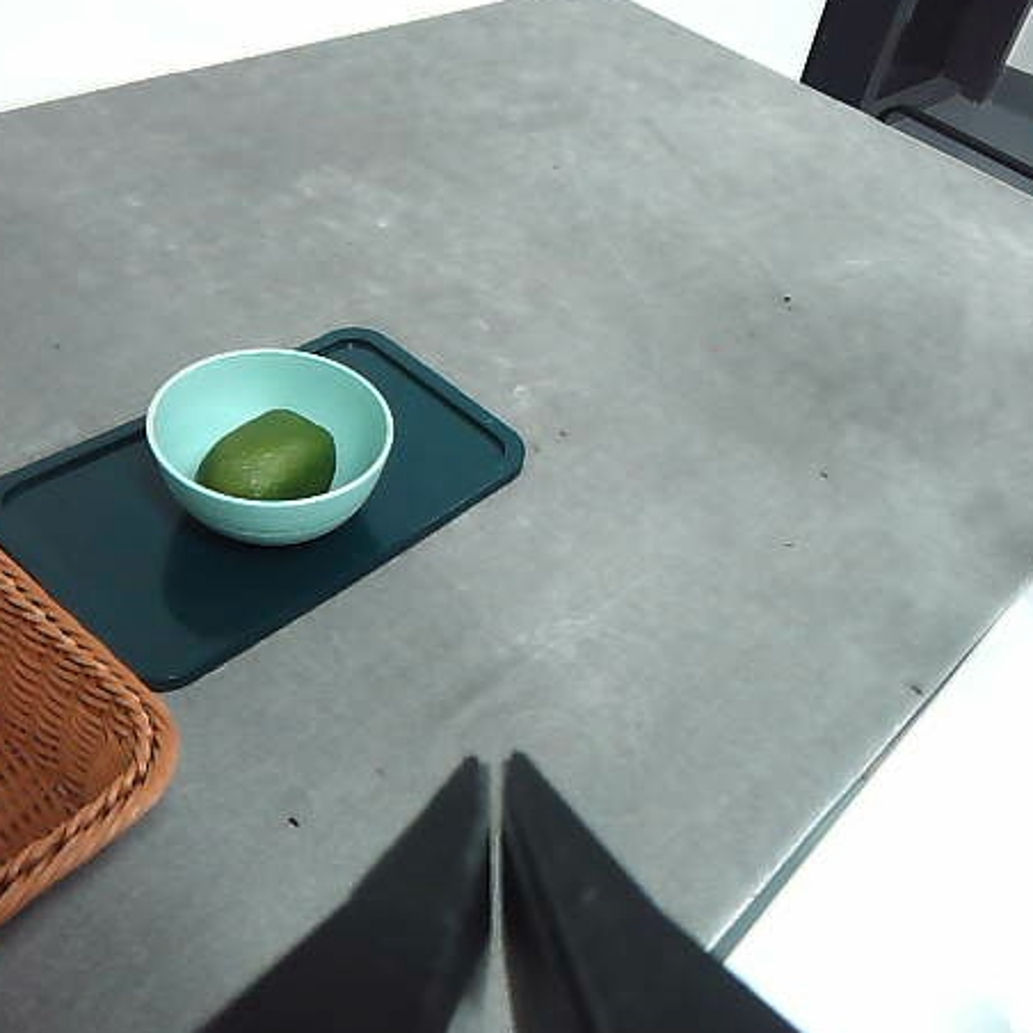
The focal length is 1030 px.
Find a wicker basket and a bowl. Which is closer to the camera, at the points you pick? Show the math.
Wicker basket: at (30, 750), depth ≈ 42.6 cm
Bowl: at (229, 387), depth ≈ 55.1 cm
Compare the depths: 42.6 < 55.1
Answer: wicker basket
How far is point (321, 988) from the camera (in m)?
0.076
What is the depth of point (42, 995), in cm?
37.4
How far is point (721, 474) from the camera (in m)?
0.628
